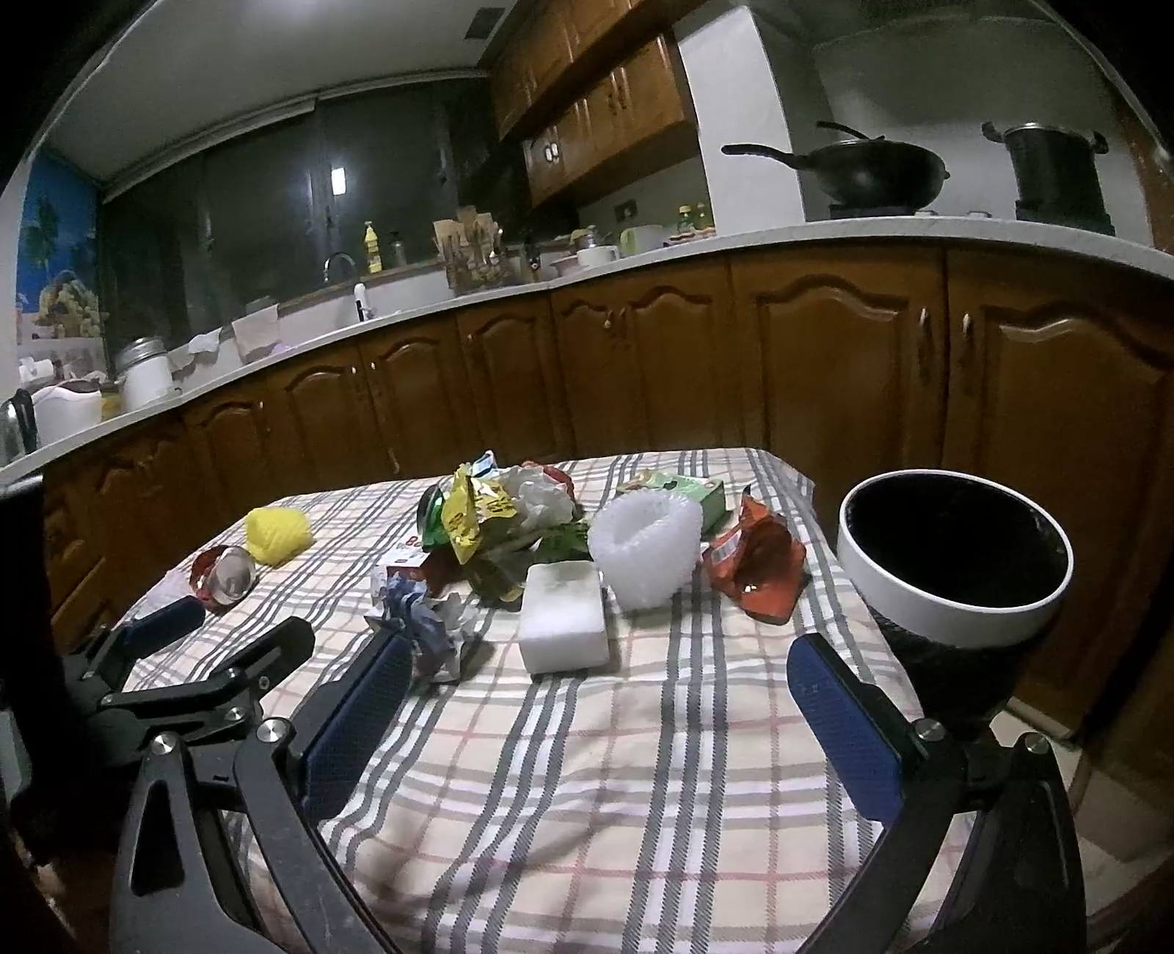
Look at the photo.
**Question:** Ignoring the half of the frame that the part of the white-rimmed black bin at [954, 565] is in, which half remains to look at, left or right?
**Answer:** left

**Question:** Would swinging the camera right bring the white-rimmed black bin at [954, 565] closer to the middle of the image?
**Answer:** yes

